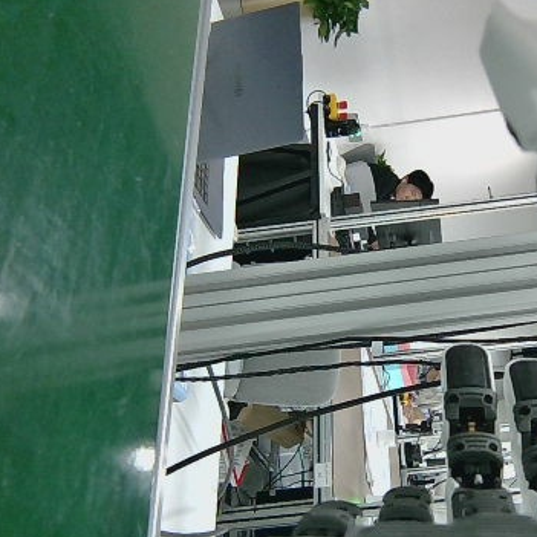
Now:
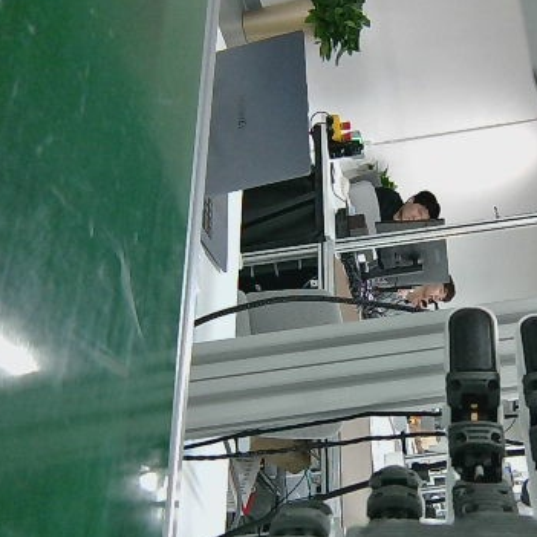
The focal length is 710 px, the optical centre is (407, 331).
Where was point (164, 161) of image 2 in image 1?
[166, 92]
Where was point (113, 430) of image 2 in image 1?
[122, 306]
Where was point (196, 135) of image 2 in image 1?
[194, 76]
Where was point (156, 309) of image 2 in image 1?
[158, 217]
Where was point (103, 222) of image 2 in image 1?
[113, 131]
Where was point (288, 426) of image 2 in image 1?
[276, 350]
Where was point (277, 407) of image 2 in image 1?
[266, 332]
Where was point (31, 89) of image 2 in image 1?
[56, 7]
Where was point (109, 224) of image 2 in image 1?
[118, 134]
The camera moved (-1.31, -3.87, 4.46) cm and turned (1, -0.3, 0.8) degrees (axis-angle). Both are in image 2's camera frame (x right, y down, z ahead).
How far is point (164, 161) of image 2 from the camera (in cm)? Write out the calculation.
In image 1: (166, 92)
Lens distortion: small
Without the rotation = (166, 92) rotated by (-1, 0.3, -0.8) degrees = (168, 109)
Shift in y = 109 - 161 = -52 px
Pixels from centre = 109 - 331 = -222 px
Depth = (focal length * move down - pixels from centre * move ahead) / shift = (710 * (-3.87) - (-222) * 4.46) / (-52) = (-2747.7 - (-990.12)) / (-52) = -1757.58 / (-52) = 33.8 cm
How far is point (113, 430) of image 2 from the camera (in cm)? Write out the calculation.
In image 1: (122, 306)
Lens distortion: small
Without the rotation = (122, 306) rotated by (-1, 0.3, -0.8) degrees = (126, 322)
Shift in y = 322 - 430 = -108 px
Pixels from centre = 322 - 331 = -9 px
Depth = (focal length * move down - pixels from centre * move ahead) / shift = (710 * (-3.87) - (-9) * 4.46) / (-108) = (-2747.7 - (-40.14)) / (-108) = -2707.56 / (-108) = 25.1 cm
